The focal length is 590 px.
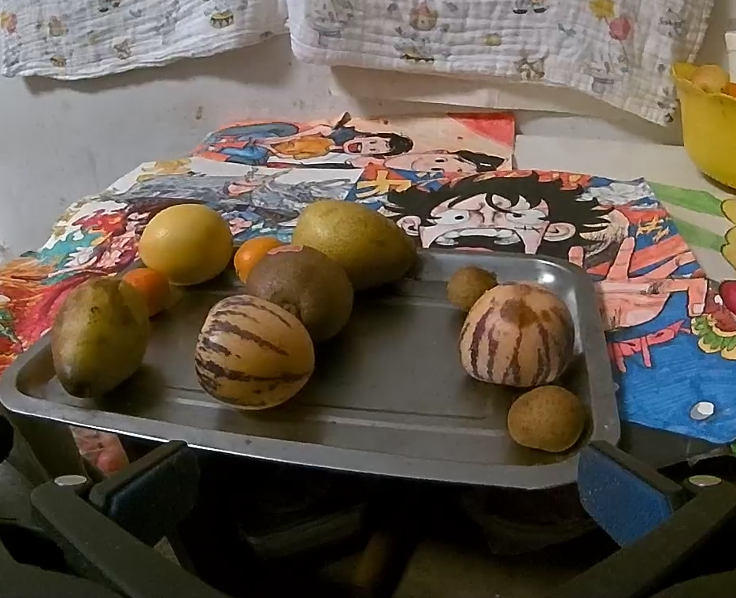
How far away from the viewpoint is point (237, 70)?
0.704 meters

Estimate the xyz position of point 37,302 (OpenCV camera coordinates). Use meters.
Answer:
(-0.243, 0.002, 0.385)

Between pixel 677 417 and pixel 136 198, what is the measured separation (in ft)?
1.556

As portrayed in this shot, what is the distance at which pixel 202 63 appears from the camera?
0.710 meters

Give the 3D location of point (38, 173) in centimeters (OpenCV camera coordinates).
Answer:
(-56.4, -21.3, 87.9)

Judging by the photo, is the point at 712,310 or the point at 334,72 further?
the point at 334,72

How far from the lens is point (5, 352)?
1.067 feet

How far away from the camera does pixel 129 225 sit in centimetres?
46.1

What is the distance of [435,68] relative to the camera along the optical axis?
23.99 inches

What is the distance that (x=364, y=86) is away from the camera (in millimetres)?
659

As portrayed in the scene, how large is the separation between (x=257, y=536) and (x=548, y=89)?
1.863ft

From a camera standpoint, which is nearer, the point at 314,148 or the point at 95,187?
the point at 314,148

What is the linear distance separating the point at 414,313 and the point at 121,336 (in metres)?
0.161

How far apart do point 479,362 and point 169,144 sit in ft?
2.195

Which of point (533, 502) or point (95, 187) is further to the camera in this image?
point (95, 187)

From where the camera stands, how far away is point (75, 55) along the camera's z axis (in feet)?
2.397

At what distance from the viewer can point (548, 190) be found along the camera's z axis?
0.485 m
